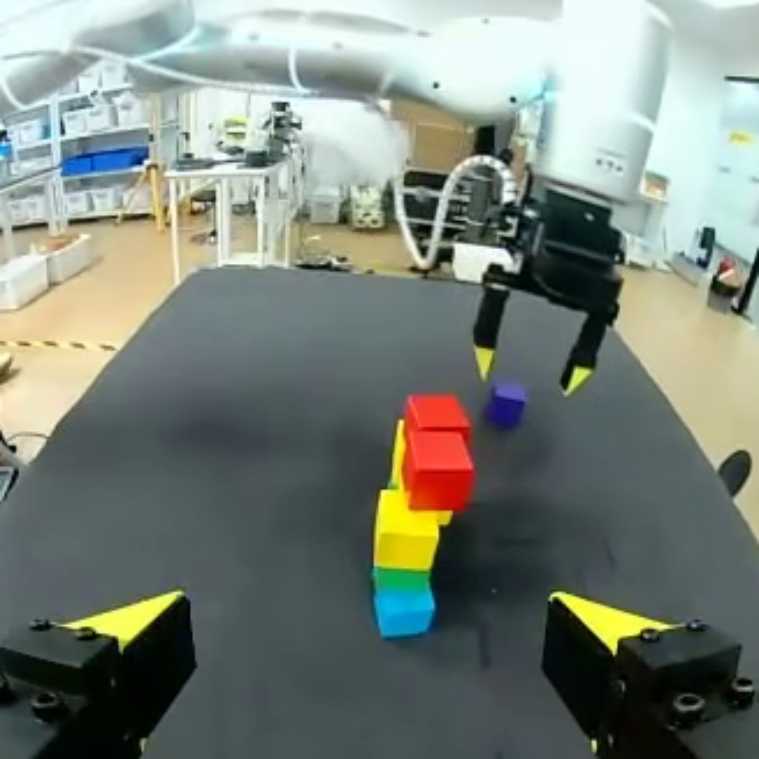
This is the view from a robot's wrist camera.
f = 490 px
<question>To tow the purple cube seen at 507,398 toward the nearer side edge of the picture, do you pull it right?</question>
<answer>Yes.</answer>
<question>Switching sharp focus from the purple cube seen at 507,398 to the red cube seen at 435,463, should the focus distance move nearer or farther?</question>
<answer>Nearer.</answer>
